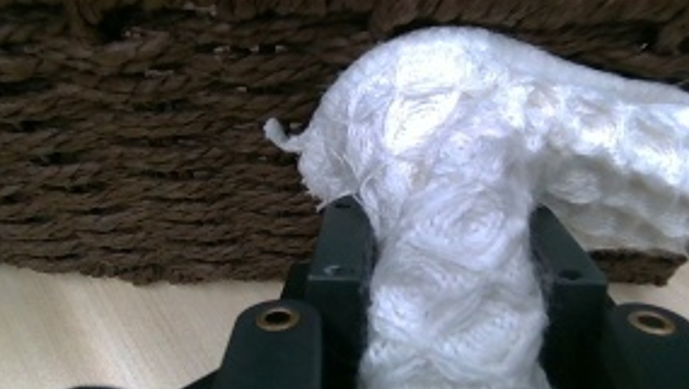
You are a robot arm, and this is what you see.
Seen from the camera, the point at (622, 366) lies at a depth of 59 millimetres.
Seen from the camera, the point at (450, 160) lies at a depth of 74 millimetres.
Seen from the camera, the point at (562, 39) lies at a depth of 77 millimetres.
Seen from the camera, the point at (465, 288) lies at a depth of 68 millimetres.
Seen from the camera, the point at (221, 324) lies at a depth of 182 millimetres.
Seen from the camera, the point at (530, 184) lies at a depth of 80 millimetres.
